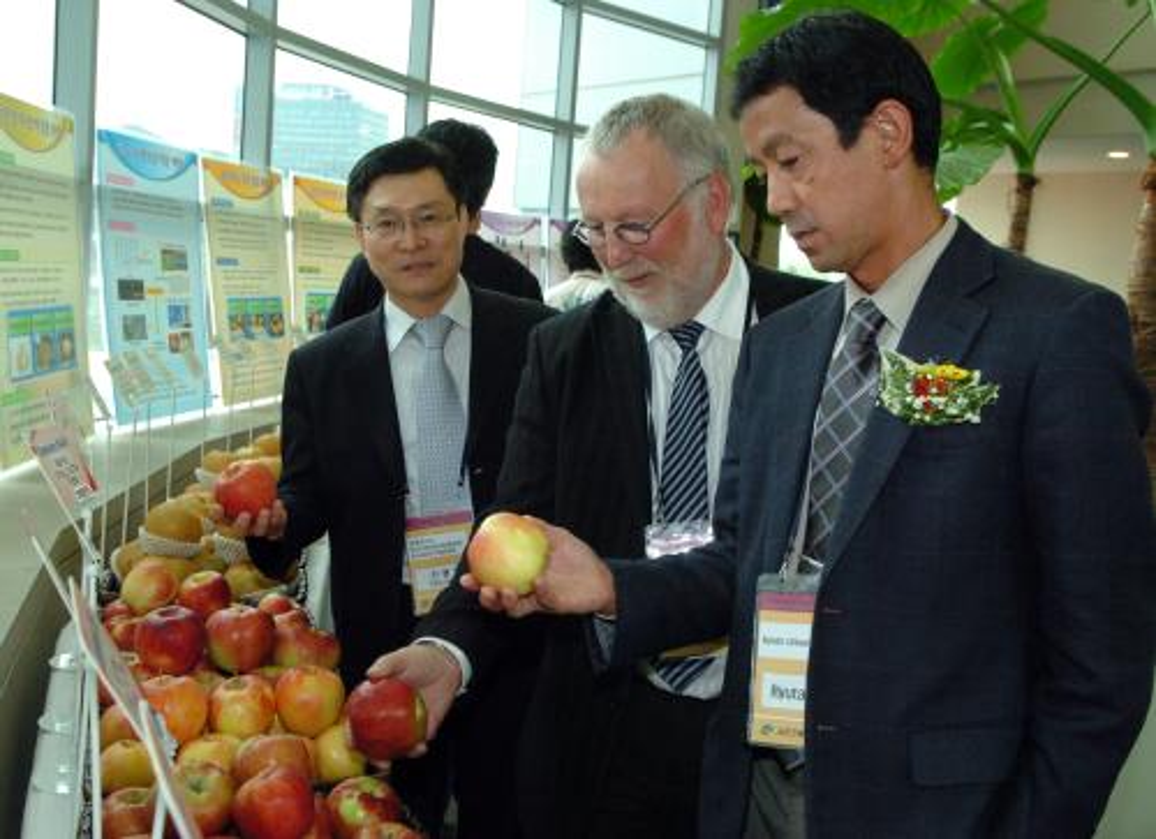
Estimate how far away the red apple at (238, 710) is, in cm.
155.7
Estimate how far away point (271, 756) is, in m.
1.409
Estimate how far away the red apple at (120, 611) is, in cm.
189.4
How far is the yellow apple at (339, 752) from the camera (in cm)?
155.8
